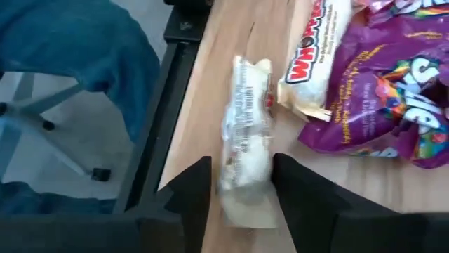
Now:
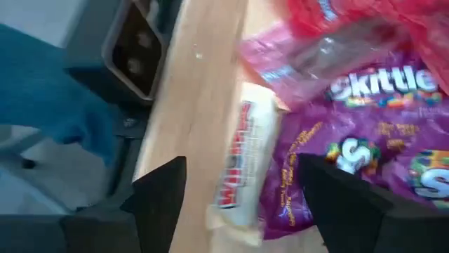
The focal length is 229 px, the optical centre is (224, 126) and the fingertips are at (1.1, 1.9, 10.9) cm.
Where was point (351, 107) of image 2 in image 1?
[421, 17]
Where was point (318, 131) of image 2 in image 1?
[384, 49]
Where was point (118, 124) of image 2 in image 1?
[174, 29]
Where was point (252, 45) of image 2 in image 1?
out of view
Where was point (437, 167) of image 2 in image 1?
out of view
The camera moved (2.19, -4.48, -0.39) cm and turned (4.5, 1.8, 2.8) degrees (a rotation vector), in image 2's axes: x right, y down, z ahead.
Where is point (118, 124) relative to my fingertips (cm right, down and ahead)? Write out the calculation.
Match in image 1: (174, 29)
Lens distortion: small
Without the rotation = (174, 29) rotated by (-4.5, -1.8, -2.8) degrees = (164, 52)
Parallax in y = 52 - 124 = -72 px
Pixels from centre = 52 - 126 = -74 px
Depth = (focal length × move down - pixels from centre × move ahead) / parallax = (229 × (-4.48) - (-74) × (-0.39)) / (-72) = (-1025.92 - 28.86) / (-72) = -1054.78 / (-72) = 14.6 cm
Right of the camera = (x - centre x) × depth / focal length = (118 - 224) × 14.6 / 229 = -6.8 cm
Down from the camera = (y - centre y) × depth / focal length = (124 - 126) × 14.6 / 229 = -0.1 cm
Offset = (right, down, depth) - fingertips = (-6.8, -0.1, 14.6) - (1.1, 1.9, 10.9) = (-7.9, -2.0, 3.7) cm
Would closing now pinch that exact spot? no
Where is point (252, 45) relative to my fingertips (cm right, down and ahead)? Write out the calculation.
Match in image 1: out of view, so can't triangulate
Depth ≈ 15.7 cm
Right of the camera = (x - centre x) × depth / focal length = (252 - 224) × 15.7 / 229 = 1.9 cm
Down from the camera = (y - centre y) × depth / focal length = (45 - 126) × 15.7 / 229 = -5.6 cm
Offset = (right, down, depth) - fingertips = (1.9, -5.6, 15.7) - (1.1, 1.9, 10.9) = (0.8, -7.5, 4.8) cm
Would closing now pinch that exact spot? no
